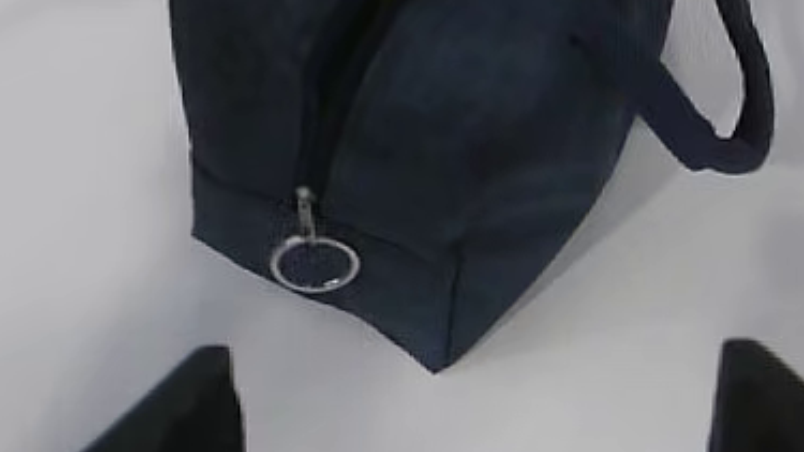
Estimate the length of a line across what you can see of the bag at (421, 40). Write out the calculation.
True size ≈ 19.7 cm
Edges: (178, 67), (747, 5)
Apparent size = √((747 - 178)² + (67 - 5)²) = 572 px
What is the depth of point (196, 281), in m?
0.469
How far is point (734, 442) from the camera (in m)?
0.109
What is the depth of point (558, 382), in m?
0.416
